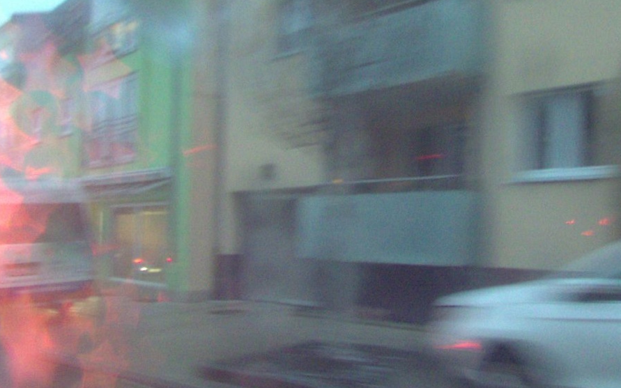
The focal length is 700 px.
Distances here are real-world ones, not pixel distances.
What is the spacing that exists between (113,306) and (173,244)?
72.3 inches

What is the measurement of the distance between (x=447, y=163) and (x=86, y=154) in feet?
35.0

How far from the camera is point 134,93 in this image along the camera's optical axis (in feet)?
60.3

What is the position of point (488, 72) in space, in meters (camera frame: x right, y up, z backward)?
(2.71, 1.80, -10.73)

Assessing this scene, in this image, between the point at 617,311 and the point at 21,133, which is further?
the point at 21,133

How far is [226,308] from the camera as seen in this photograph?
14.5m

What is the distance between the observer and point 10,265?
1195 cm

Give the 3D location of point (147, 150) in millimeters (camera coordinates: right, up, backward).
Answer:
(-3941, 1023, -16841)

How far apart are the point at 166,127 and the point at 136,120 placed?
127 centimetres

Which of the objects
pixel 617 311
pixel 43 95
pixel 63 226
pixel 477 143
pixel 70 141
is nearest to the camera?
pixel 617 311

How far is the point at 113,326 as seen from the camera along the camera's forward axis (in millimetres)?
12094

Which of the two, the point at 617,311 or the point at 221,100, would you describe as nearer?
the point at 617,311

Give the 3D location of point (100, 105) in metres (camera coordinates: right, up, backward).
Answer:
(-5.92, 2.40, -19.68)

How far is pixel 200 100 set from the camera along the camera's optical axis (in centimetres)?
1563

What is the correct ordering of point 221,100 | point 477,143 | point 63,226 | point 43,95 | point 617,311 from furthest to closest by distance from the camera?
point 43,95
point 221,100
point 63,226
point 477,143
point 617,311

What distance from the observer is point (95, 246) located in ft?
42.1

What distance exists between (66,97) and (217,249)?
28.1 ft

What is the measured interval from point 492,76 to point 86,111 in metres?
12.6

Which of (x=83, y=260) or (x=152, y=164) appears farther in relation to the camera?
(x=152, y=164)

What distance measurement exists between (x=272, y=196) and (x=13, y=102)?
45.2 feet

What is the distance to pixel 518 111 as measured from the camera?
1053 cm

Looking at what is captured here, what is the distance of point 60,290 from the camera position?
12455 millimetres

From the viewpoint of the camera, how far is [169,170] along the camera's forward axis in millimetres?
15811
